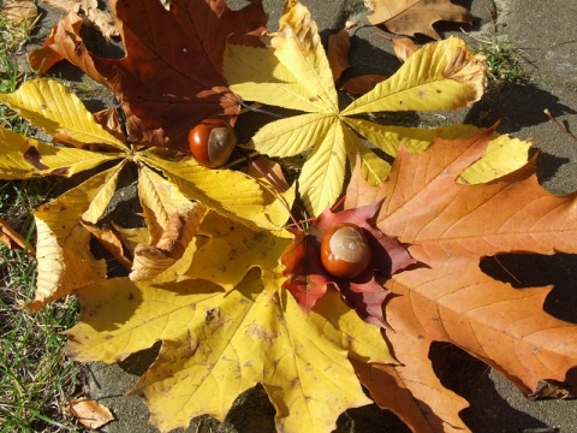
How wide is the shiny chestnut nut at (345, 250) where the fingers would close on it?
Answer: 1.2 in
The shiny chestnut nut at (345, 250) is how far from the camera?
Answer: 22.1 in
